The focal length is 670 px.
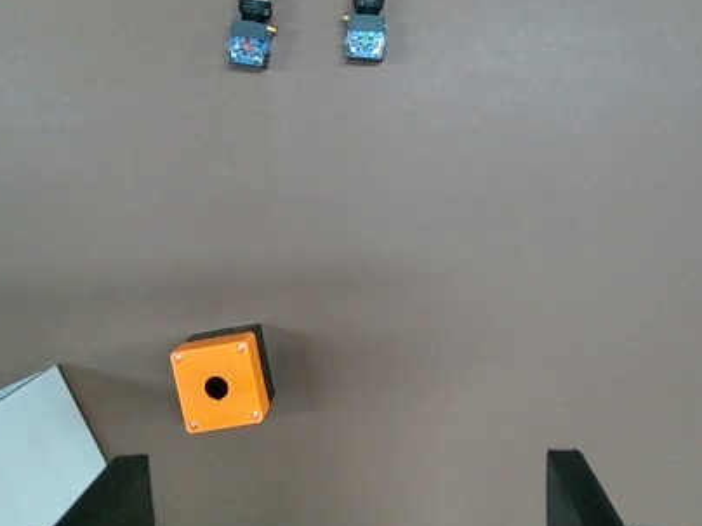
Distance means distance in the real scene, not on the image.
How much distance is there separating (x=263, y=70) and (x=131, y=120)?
0.137m

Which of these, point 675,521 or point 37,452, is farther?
point 675,521

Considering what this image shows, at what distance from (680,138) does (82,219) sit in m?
0.583

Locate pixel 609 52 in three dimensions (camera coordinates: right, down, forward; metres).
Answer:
(0.242, -0.197, 0.604)

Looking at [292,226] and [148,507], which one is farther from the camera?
[292,226]

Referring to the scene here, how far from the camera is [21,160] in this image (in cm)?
66.6

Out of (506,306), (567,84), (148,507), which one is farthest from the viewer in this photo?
(506,306)

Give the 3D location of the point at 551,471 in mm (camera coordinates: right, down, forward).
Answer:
(43, 45, 144)

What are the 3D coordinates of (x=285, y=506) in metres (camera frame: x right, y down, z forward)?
(-0.066, 0.249, 0.710)

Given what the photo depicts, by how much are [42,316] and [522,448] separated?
1.634 feet

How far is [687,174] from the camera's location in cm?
61.8

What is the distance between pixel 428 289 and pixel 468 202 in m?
0.093

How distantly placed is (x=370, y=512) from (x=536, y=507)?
0.169 meters

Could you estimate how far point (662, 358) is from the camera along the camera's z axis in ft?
2.140

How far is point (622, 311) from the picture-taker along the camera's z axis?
647 mm

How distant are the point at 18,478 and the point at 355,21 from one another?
18.88 inches

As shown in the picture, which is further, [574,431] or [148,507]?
[574,431]

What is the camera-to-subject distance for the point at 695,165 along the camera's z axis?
0.616 meters

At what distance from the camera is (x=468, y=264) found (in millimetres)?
651

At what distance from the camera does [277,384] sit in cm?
68.7

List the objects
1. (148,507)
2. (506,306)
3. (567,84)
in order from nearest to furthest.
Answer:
1. (148,507)
2. (567,84)
3. (506,306)

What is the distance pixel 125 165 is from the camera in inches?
25.95

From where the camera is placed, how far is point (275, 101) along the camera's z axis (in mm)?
637
